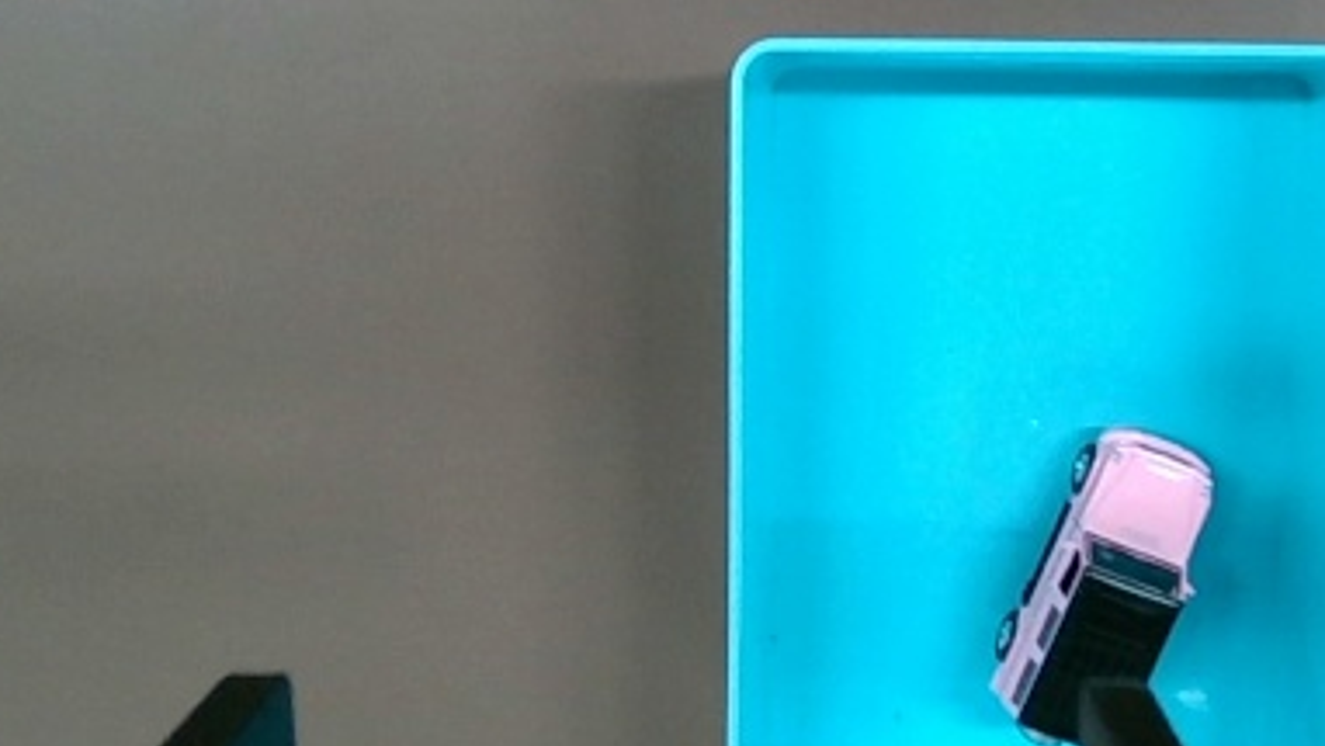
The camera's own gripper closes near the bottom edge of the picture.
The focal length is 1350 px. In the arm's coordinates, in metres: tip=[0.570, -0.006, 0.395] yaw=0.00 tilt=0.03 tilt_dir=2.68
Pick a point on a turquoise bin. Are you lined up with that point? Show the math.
Turquoise bin: pixel (1007, 251)
Where the gripper would land: (781, 272)
Offset right in the picture ≈ 0.094 m
Offset up in the picture ≈ 0.007 m
Picture right, in the arm's axes = (cos(yaw), sin(yaw)) = (cos(0.00), sin(0.00)) = (1.000, 0.000)
Picture up, in the arm's axes = (-sin(yaw), cos(yaw)) = (0.000, 1.000)
Move = offset right × picture right + offset up × picture up = 0.094 × (1.000, 0.000) + 0.007 × (0.000, 1.000) = (0.094, 0.007) m
Target = tip + move = (0.570, -0.006) + (0.094, 0.007) = (0.664, 0.001) m
Distance to move = √(0.094² + 0.007²) = 0.094 m
Lined up (within 0.02 m)? 0.094 ≥ 0.02, so no
